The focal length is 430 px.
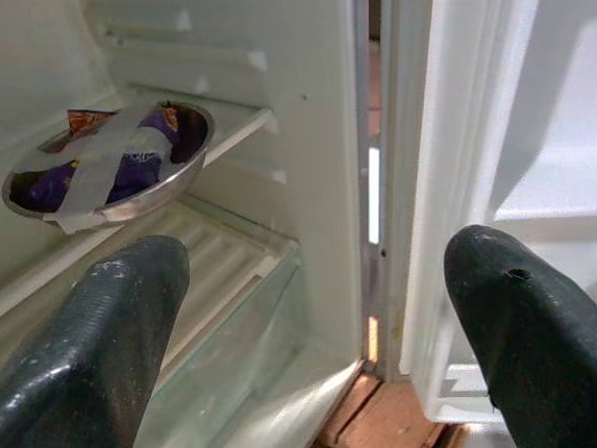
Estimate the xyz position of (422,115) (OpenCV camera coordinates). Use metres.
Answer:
(0.094, -0.082, 0.327)

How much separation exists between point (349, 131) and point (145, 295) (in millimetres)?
340

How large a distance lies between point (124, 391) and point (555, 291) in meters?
0.07

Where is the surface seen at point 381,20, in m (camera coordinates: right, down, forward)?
(0.060, -0.148, 0.313)

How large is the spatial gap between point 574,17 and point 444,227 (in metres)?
0.17

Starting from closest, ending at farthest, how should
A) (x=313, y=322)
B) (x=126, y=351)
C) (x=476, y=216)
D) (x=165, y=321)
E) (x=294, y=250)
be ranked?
(x=126, y=351) → (x=165, y=321) → (x=476, y=216) → (x=294, y=250) → (x=313, y=322)

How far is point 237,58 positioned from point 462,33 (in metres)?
0.22

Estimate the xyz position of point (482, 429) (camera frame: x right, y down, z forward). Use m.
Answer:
(0.354, 0.396, 0.809)

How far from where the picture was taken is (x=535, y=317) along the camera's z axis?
0.07 metres

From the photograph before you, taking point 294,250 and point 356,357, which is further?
point 356,357

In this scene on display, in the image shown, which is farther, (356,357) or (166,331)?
(356,357)

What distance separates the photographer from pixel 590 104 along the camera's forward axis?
0.33m

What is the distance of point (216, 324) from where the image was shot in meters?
0.47

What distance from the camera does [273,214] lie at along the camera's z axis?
536 millimetres

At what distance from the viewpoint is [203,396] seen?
1.673 ft

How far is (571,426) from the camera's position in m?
0.06

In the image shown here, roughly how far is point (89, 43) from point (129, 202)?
32.8 cm

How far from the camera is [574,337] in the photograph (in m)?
0.06

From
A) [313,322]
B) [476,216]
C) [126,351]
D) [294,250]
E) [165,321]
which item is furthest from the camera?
[313,322]

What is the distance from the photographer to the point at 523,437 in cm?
7.2

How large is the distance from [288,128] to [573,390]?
0.39 m

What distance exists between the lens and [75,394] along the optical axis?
56 mm

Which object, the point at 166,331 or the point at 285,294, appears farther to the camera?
the point at 285,294
